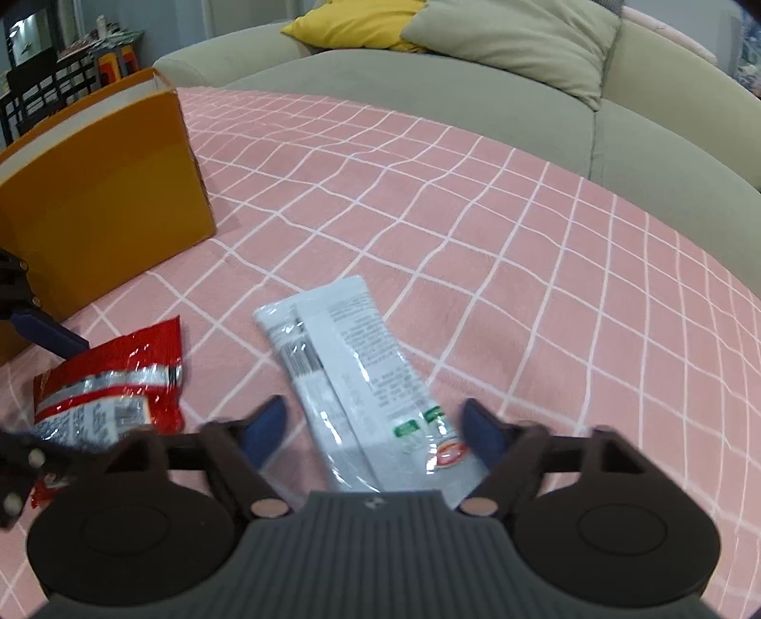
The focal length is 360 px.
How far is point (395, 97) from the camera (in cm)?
42.4
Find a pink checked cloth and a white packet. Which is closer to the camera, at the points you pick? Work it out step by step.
Pink checked cloth: pixel (476, 200), depth ~ 26.0 cm
White packet: pixel (352, 372), depth ~ 15.9 cm
Comparison: 15.9 < 26.0
Closer: white packet
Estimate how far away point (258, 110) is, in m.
0.41
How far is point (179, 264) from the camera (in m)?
0.21
